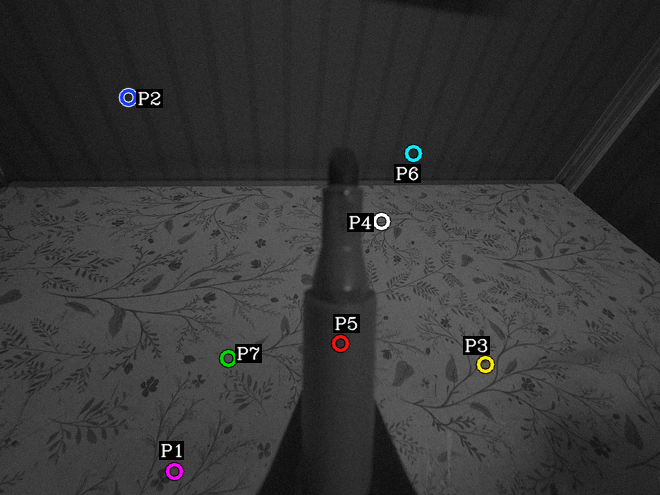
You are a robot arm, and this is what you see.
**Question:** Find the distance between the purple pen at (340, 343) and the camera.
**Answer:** That's 5.2cm.

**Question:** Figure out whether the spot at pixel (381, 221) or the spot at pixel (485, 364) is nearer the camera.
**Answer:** That would be the spot at pixel (485, 364).

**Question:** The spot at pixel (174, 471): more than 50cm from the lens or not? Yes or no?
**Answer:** no

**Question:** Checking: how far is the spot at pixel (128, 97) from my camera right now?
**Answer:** Approximately 43.8cm.

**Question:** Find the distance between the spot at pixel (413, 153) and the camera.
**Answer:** The depth is 59.4cm.

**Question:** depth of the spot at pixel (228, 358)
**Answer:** Maybe 30.5cm.

